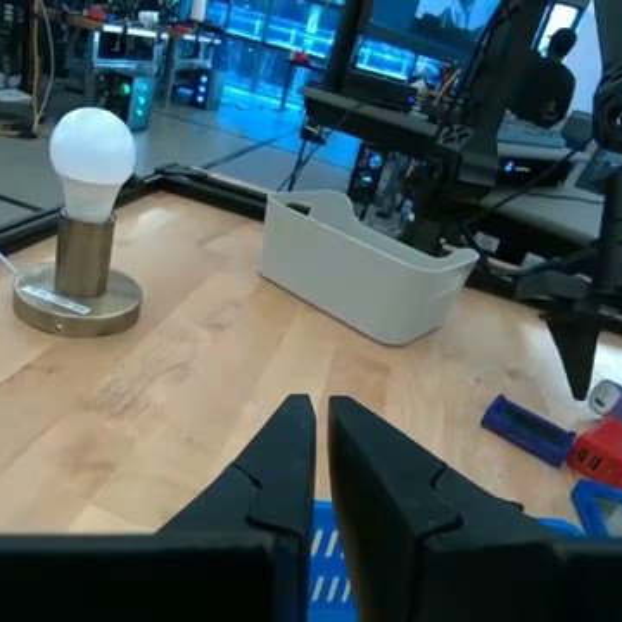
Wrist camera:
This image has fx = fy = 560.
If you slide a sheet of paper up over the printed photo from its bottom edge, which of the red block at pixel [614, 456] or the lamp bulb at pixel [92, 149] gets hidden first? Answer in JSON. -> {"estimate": "the red block"}
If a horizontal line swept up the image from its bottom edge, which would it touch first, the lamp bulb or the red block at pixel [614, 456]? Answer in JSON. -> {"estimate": "the red block"}
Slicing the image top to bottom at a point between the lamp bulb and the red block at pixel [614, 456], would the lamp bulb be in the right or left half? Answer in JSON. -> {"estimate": "left"}
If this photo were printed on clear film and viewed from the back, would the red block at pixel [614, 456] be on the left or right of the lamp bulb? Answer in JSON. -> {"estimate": "left"}
